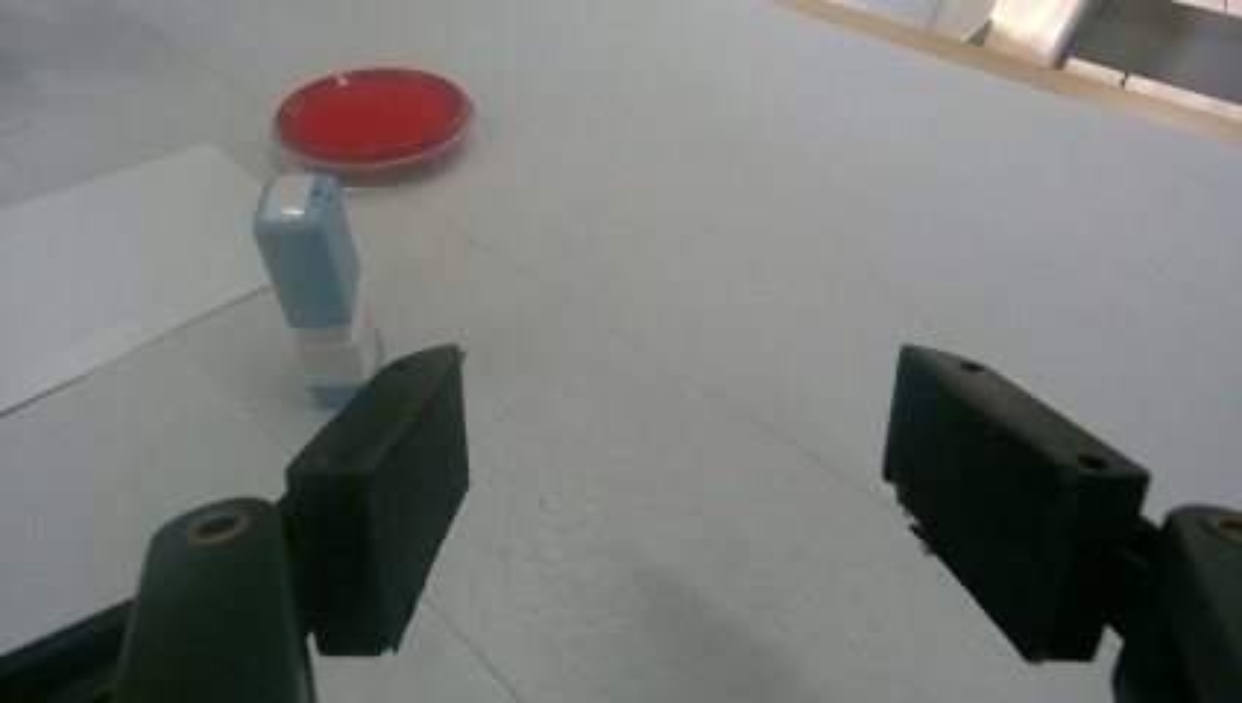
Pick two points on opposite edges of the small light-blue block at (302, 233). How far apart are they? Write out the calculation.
Physical span ~ 3.5 cm
Endpoints: (287, 177), (327, 327)
Span in the image = sqrt((327 - 287)**2 + (327 - 177)**2) = 155 px
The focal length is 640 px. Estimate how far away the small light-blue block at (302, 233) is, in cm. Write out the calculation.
Depth = focal length * physical span / span in the image = 640 * 3.5 / 155 = 14.5 cm
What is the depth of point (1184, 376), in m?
0.20
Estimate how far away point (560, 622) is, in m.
0.14
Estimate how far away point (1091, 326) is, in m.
0.21
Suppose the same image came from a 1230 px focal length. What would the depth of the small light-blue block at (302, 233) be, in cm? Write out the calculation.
Depth = focal length * physical span / span in the image = 1230 * 3.5 / 155 = 27.8 cm
